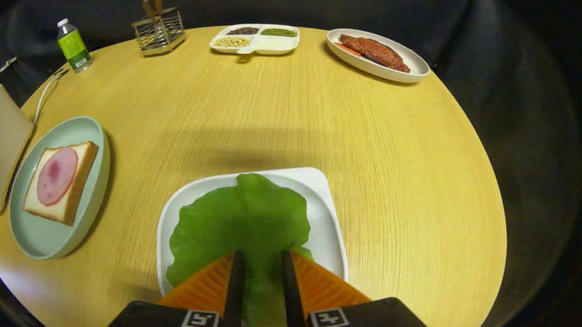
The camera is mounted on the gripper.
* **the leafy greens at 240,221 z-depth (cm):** 15.8
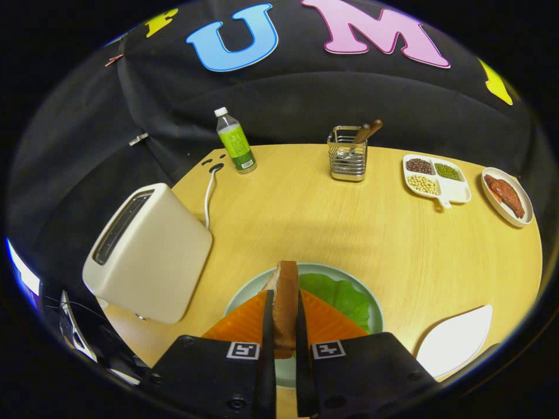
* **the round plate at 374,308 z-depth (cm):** 17.6
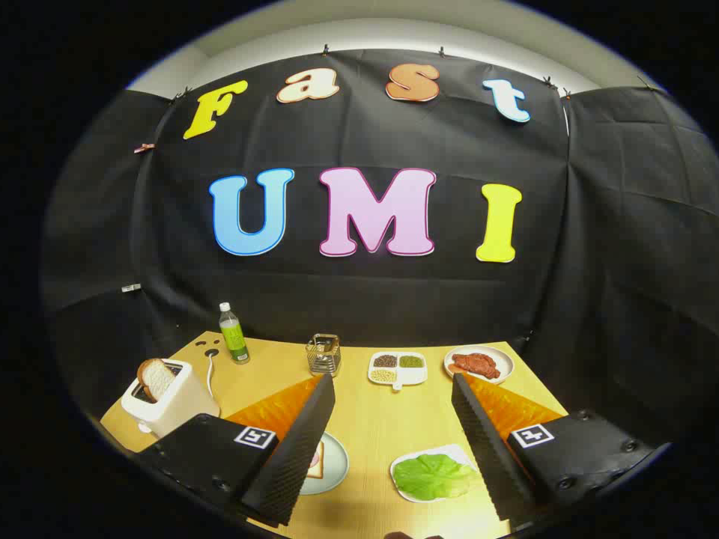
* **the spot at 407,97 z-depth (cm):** 68.0
